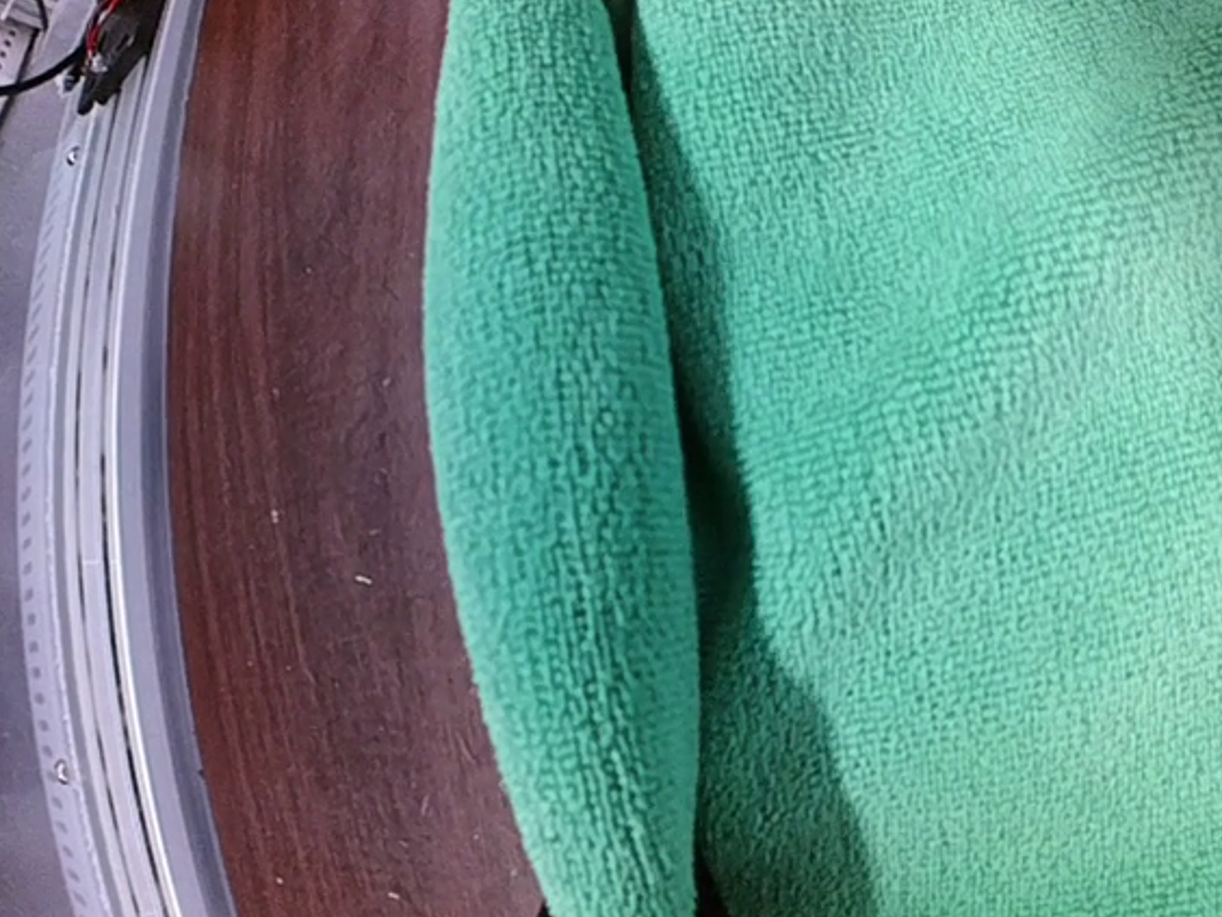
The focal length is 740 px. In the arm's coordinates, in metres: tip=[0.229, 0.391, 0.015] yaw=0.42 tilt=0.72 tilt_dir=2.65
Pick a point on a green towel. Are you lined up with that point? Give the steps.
Green towel: pixel (865, 313)
Where the gripper would land if it went straight down: (636, 859)
Error right in the picture ≈ 0.036 m
Error up in the picture ≈ 0.068 m
Picture right, in the arm's axes = (cos(yaw), sin(yaw)) = (cos(0.42), sin(0.42)) = (0.913, 0.408)
Picture up, in the arm's axes = (-sin(yaw), cos(yaw)) = (-0.408, 0.913)
Move = error right * picture right + error up * picture up = 0.036 * (0.913, 0.408) + 0.068 * (-0.408, 0.913) = (0.005, 0.077) m
Goal = tip + move = (0.229, 0.391) + (0.005, 0.077) = (0.234, 0.468) m
Length of the move = sqrt(0.005^2 + 0.077^2) = 0.077 m
Lined up (within 0.02 m)? 0.077 >= 0.02, so no
